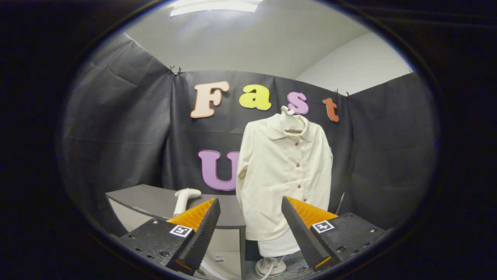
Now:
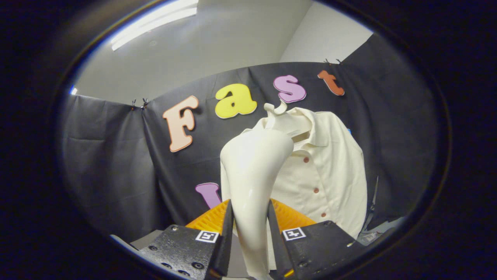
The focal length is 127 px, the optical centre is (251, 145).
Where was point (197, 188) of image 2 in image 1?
[200, 153]
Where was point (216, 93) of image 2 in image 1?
[244, 86]
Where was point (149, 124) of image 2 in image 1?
[176, 89]
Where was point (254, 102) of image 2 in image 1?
[270, 104]
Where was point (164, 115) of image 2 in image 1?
[195, 87]
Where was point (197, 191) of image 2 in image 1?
[198, 155]
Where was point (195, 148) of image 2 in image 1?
[213, 120]
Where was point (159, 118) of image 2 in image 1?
[190, 88]
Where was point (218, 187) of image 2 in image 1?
[220, 156]
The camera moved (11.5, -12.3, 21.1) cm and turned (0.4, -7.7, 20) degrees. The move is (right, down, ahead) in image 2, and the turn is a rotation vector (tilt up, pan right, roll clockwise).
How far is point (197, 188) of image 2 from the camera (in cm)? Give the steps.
Match in image 1: (200, 153)
Lens distortion: too large to triangulate
Depth by eye: about 62.1 cm
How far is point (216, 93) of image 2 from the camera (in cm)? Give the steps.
Match in image 1: (244, 86)
Lens distortion: too large to triangulate
Depth by eye: about 75.5 cm
